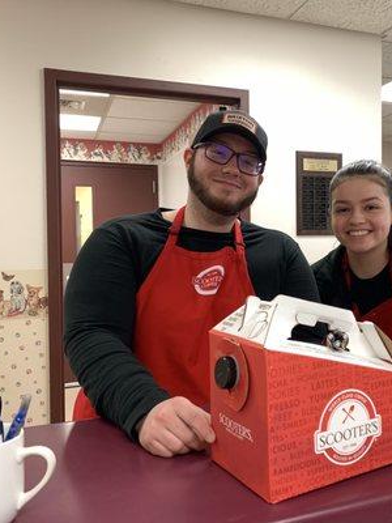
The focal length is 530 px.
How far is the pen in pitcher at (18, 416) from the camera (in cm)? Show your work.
Opposite edges: (30, 395), (10, 440)
True size ≈ 6.1 cm
Size in the image = √((30 − 10)² + (440 − 395)²) = 49 px
Distance from the camera = focal length × true size ÷ size in the image = 530 × 6.1 ÷ 49 = 66.0 cm
